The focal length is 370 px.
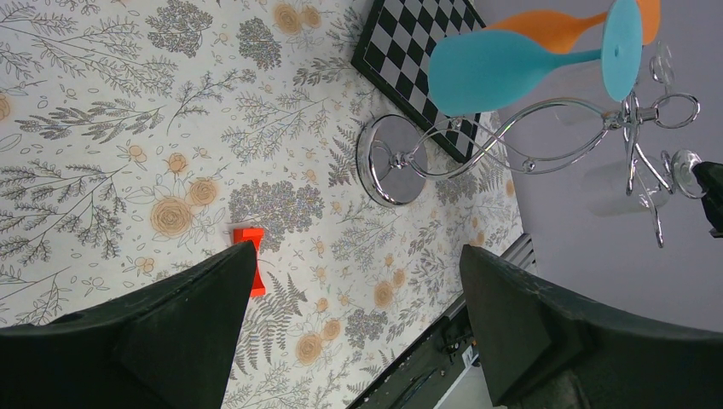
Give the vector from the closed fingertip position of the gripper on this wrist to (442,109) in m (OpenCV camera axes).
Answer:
(0.087, -0.125, 0.245)

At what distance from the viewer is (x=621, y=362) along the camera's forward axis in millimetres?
58

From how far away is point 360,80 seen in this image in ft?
1.81

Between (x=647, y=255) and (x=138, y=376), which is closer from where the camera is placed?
(x=138, y=376)

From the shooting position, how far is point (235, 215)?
0.42m

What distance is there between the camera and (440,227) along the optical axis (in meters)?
0.67

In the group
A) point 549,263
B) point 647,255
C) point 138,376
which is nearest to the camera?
point 138,376

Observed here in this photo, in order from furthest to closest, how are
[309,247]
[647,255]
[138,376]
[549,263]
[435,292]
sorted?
[549,263] → [647,255] → [435,292] → [309,247] → [138,376]

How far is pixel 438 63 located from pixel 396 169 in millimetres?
219

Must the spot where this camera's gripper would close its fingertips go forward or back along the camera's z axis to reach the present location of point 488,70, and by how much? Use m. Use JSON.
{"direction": "forward", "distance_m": 0.197}

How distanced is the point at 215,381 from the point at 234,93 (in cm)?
37.4

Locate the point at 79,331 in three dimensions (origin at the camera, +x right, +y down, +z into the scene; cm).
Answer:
(-5.0, 2.1, 6.4)

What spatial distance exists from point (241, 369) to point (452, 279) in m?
0.42

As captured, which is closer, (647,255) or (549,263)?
(647,255)

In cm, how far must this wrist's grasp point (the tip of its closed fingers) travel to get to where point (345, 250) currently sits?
37.6

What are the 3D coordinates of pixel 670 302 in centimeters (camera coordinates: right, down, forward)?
(64.8, 19.9, 76.5)

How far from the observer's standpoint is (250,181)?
42.9cm

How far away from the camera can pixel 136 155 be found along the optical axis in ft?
1.15

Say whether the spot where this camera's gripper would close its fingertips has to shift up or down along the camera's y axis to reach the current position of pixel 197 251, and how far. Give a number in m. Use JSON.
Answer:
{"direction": "down", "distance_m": 0.027}

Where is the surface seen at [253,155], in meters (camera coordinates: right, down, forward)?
(-0.130, -0.063, 0.434)

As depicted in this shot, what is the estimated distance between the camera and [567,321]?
2.88 inches

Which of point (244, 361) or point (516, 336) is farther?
point (244, 361)

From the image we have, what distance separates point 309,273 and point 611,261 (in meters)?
0.71

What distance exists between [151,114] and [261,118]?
119 millimetres

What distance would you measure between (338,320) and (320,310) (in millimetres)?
37

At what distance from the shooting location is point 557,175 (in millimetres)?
832

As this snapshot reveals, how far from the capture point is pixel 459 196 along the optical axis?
2.362ft
